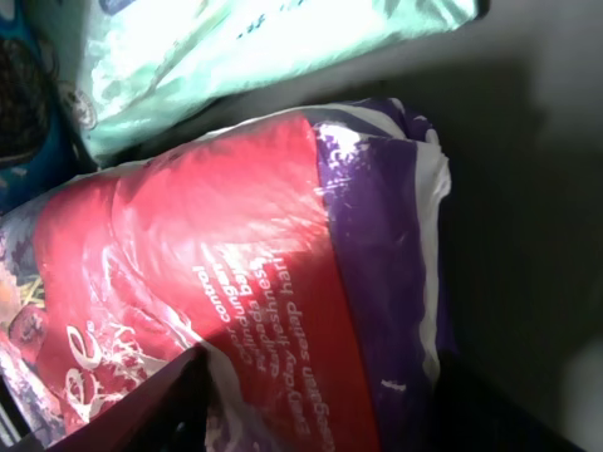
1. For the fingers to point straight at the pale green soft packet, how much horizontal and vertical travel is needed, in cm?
left 4.0 cm, then up 6.5 cm
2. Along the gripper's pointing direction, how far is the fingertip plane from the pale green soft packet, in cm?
3.4 cm
